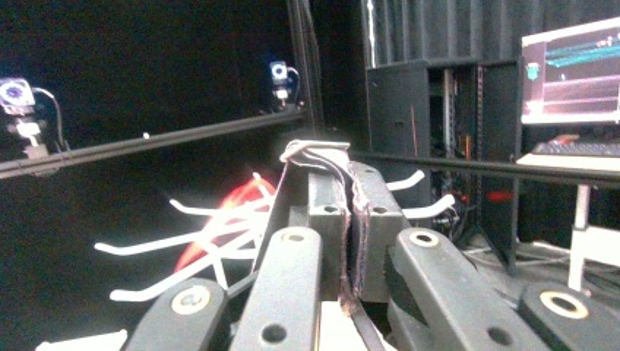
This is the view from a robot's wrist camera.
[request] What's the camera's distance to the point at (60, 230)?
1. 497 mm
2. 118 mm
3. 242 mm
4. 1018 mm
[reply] 4
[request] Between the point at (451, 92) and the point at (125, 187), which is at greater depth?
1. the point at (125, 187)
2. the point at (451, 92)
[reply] 2
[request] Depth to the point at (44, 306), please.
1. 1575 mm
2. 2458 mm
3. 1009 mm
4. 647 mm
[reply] 3
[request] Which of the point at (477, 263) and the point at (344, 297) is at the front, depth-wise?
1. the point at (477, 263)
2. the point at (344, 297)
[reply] 2
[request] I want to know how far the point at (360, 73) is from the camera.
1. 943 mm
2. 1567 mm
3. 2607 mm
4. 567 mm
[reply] 2
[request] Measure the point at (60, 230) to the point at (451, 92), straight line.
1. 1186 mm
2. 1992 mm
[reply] 2
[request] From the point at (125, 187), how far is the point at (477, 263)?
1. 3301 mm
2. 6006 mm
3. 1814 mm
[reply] 3
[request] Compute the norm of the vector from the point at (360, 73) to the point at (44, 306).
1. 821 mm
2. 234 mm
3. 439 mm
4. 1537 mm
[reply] 4
